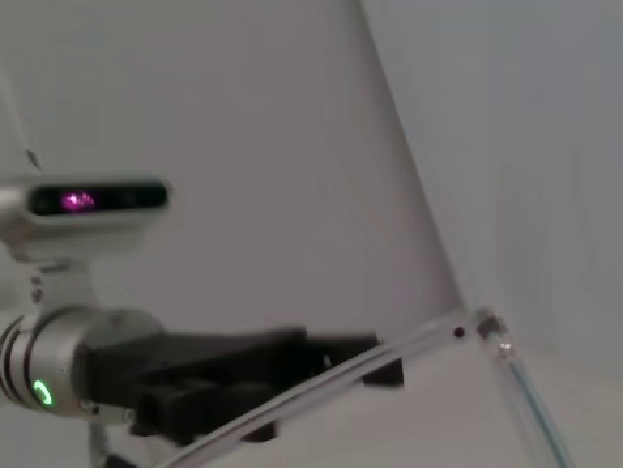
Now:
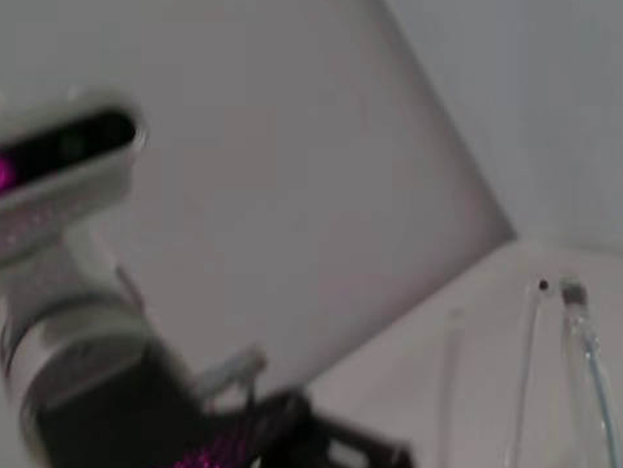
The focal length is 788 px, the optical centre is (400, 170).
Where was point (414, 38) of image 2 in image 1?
[404, 101]
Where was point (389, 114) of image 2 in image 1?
[370, 168]
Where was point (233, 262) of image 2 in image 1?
[201, 287]
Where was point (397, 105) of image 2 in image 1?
[379, 160]
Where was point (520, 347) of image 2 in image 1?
[464, 405]
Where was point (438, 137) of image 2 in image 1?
[412, 196]
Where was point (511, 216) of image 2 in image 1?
[470, 280]
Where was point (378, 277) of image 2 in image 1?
[336, 321]
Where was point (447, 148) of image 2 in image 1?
[419, 207]
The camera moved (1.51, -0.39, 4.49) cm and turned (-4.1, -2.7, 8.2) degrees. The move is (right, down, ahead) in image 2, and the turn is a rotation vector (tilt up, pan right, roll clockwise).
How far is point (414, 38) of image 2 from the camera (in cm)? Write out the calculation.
Same point in image 1: (404, 101)
Lens distortion: small
Without the rotation = (404, 101) rotated by (4.1, 2.7, -8.2) degrees = (427, 41)
Shift in x = 427 − 414 = 13 px
Pixels from centre = 427 − 400 = 27 px
Depth = (focal length × move right − pixels from centre × move ahead) / shift = (788 × 1.51 − 27 × 4.49) / 13 = (1189.88 − 121.23) / 13 = 1068.65 / 13 = 82.2 cm
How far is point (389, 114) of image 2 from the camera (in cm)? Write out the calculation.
Same point in image 1: (370, 168)
Lens distortion: small
Without the rotation = (370, 168) rotated by (4.1, 2.7, -8.2) degrees = (403, 113)
Shift in x = 403 − 389 = 14 px
Pixels from centre = 403 − 400 = 3 px
Depth = (focal length × move right − pixels from centre × move ahead) / shift = (788 × 1.51 − 3 × 4.49) / 14 = (1189.88 − 13.47) / 14 = 1176.41 / 14 = 84.0 cm
